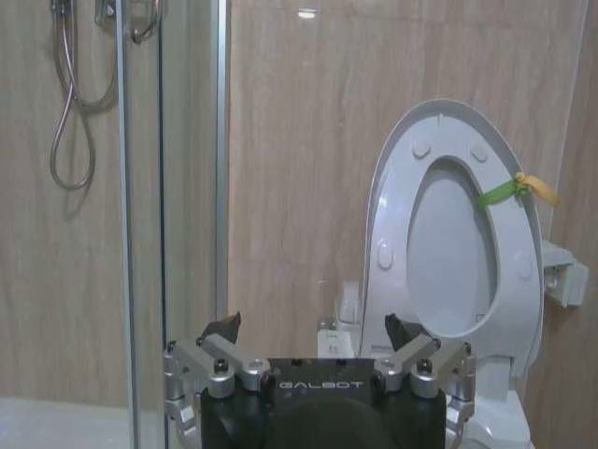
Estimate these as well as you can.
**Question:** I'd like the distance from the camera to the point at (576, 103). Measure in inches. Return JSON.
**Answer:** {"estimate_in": 36.3}

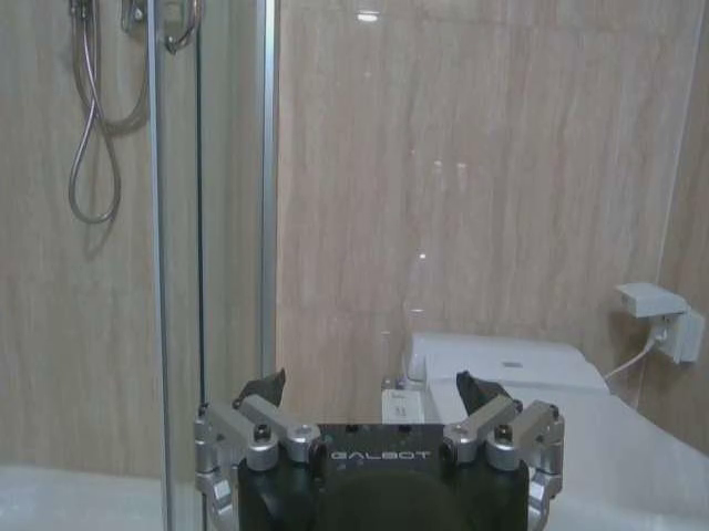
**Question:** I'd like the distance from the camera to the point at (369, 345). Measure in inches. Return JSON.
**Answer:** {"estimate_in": 40.5}

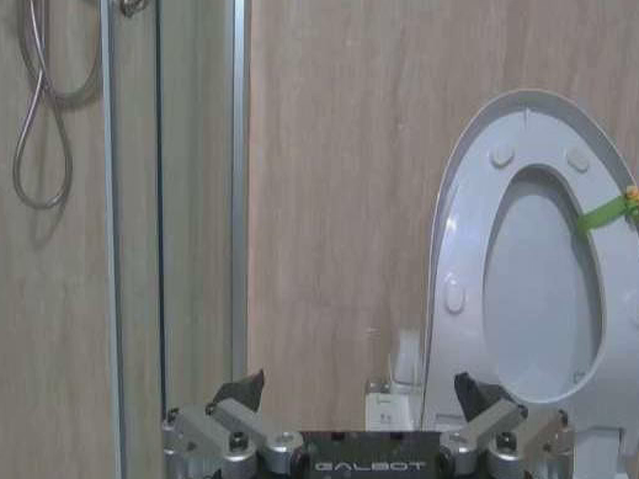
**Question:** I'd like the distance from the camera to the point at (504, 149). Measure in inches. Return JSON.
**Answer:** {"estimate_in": 26.6}

